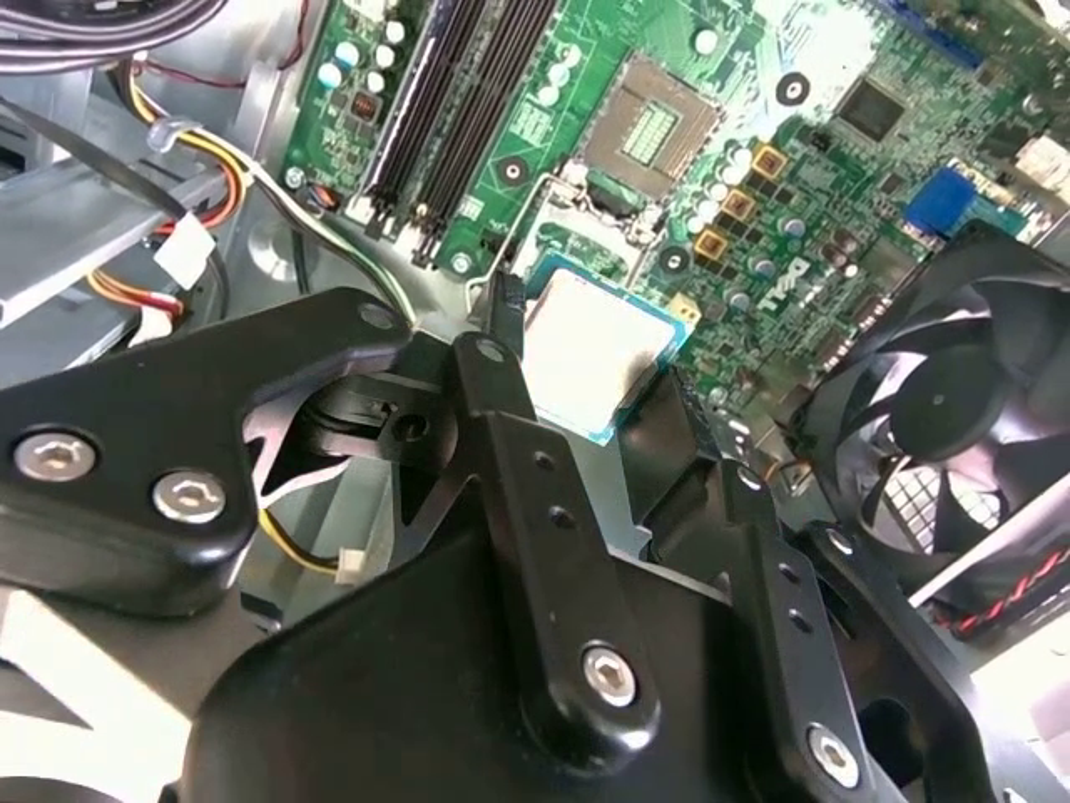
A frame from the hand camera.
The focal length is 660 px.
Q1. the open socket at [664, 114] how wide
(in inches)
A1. 1.5

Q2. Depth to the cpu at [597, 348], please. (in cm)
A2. 14.9

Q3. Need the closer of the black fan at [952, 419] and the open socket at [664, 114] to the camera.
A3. black fan

